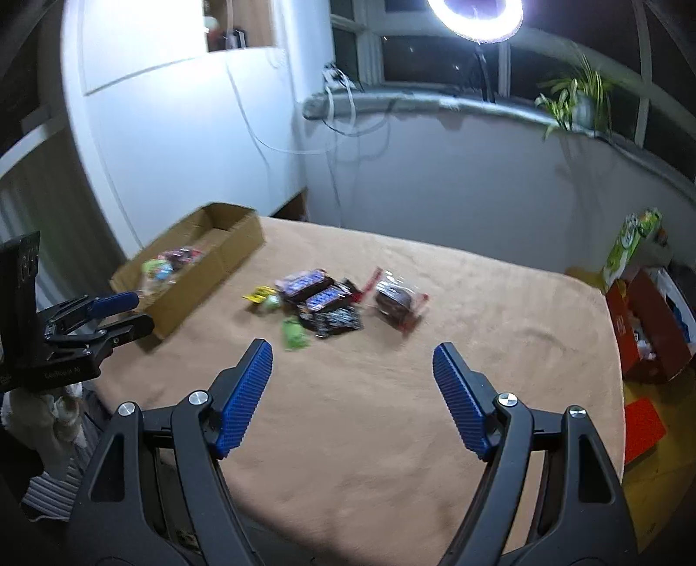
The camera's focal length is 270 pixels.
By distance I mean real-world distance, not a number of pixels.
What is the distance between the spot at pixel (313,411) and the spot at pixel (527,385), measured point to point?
22.1 centimeters
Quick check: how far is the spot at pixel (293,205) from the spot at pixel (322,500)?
93.2 centimeters
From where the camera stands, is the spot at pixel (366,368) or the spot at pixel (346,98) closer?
the spot at pixel (366,368)
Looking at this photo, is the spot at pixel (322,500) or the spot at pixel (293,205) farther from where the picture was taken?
the spot at pixel (293,205)
